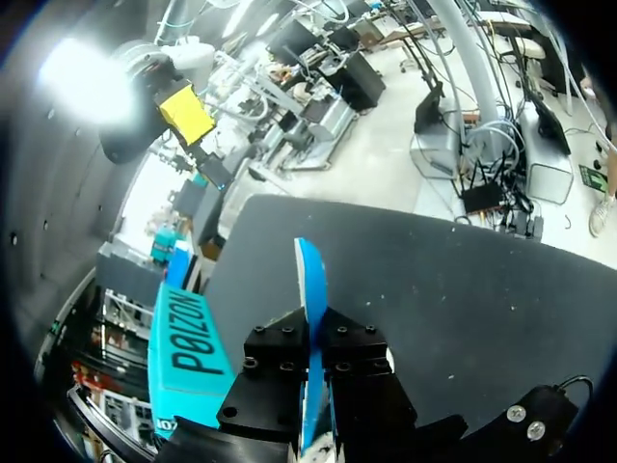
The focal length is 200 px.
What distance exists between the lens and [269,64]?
2389 millimetres

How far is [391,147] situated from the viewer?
4.290 ft

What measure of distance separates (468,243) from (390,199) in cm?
105.2

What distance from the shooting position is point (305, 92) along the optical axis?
232.3 cm

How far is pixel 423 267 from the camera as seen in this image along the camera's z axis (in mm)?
180

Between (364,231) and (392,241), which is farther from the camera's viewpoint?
(364,231)

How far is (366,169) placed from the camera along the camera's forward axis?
1.40m

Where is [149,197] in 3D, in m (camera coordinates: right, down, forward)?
(-3.876, -0.943, 3.588)

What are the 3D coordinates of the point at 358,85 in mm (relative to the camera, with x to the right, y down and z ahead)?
(410, -1416, 1485)

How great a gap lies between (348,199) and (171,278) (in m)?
1.36

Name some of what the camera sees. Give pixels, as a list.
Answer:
- blue insole (310, 280)

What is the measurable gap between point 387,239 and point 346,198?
122.8 centimetres

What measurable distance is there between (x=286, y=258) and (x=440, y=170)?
84.3cm

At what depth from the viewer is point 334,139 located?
173.5 centimetres

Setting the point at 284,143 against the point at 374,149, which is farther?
the point at 284,143

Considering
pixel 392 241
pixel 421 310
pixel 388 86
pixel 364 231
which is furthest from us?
pixel 388 86

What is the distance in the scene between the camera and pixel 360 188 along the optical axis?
4.477 ft

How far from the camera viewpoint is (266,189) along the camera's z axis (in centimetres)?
140.2
